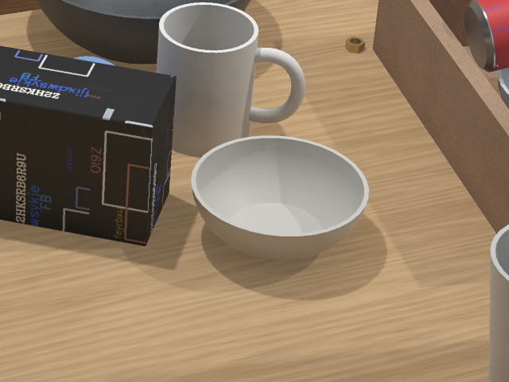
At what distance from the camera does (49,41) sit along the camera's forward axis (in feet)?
5.221

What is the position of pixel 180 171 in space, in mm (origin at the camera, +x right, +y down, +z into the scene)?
(-51, -13, 1460)

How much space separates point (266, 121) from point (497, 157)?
17.4cm

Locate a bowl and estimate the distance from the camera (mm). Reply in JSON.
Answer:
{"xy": [278, 196], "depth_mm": 1431}

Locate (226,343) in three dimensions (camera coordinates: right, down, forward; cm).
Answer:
(-1.7, 9.4, 130.7)

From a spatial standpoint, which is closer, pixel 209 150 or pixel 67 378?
pixel 67 378

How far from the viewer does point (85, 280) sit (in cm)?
134.9

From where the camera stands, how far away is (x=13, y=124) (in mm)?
1352

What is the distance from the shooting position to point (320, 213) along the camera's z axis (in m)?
1.418

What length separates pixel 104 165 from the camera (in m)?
1.355

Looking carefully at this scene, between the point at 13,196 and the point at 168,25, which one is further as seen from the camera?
the point at 168,25

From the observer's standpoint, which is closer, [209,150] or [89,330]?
[89,330]

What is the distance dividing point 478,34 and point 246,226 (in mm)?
229

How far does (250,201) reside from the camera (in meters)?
1.426

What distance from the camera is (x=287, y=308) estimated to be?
134.1 cm

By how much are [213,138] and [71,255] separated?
0.508 ft

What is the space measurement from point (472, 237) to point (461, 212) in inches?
1.14

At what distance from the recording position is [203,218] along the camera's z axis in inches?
53.98

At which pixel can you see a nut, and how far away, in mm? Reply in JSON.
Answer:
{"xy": [355, 44], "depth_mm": 1608}
